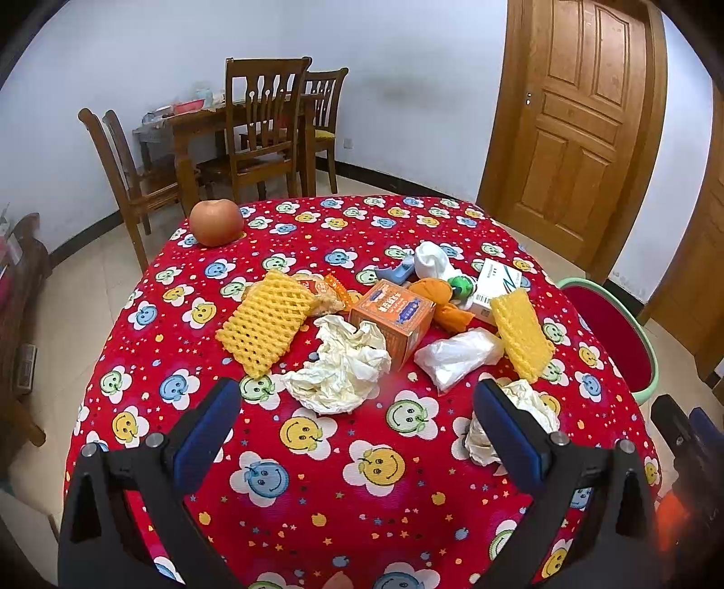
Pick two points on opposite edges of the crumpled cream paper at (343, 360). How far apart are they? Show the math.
Physical span: about 6.9 cm
Opposite edges: (313, 411), (367, 322)
Span in the image = sqrt((367 - 313)^2 + (411 - 322)^2) = 104 px
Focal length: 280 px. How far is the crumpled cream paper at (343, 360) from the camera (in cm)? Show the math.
Distance = focal length * physical span / span in the image = 280 * 6.9 / 104 = 18.6 cm
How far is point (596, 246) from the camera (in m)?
1.299
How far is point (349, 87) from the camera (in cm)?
169.8
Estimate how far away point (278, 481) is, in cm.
14.3
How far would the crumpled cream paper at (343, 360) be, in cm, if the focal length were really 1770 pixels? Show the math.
Distance = focal length * physical span / span in the image = 1770 * 6.9 / 104 = 117.4 cm
